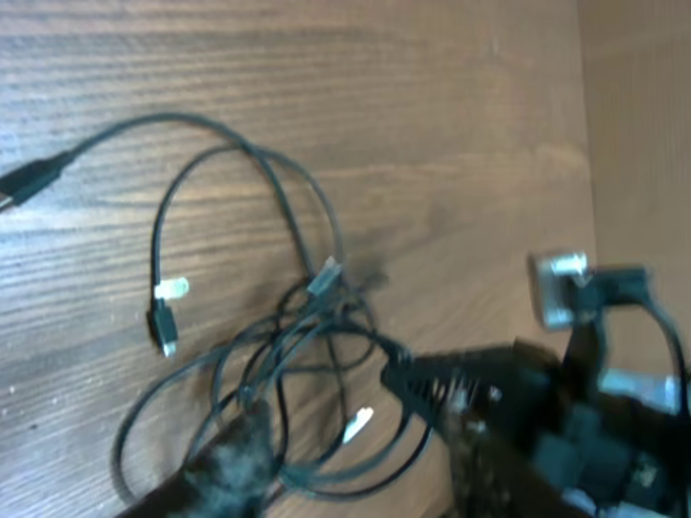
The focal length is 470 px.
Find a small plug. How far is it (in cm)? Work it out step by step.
Pixel: (161, 323)
Edges: (156, 301), (171, 355)
Apparent span = sqrt((171 - 156)**2 + (355 - 301)**2) = 56 px
Real span ~ 3.4 cm
Distance = focal length * real span / apparent span = 470 * 3.4 / 56 = 28.5 cm
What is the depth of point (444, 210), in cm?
49.6
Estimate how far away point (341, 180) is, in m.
0.384
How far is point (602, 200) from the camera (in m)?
0.865
